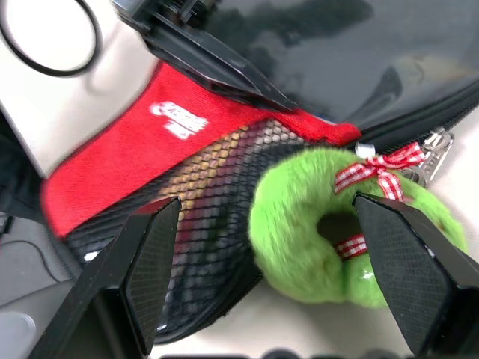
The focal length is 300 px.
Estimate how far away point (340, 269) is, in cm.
10.6
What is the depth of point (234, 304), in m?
0.116
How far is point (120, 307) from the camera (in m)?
0.061
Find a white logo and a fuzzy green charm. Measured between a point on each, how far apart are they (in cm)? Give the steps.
White logo: pixel (183, 123), depth ≈ 14.8 cm
Fuzzy green charm: pixel (300, 262), depth ≈ 10.1 cm
Difference in the image plane ≈ 7.4 cm
Depth difference = 14.8 - 10.1 = 4.7 cm
Distance = sqrt(difference in the image plane^2 + depth difference^2) = sqrt(7.4^2 + 4.7^2) = 8.8 cm
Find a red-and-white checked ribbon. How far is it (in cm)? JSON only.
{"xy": [409, 156], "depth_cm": 10.9}
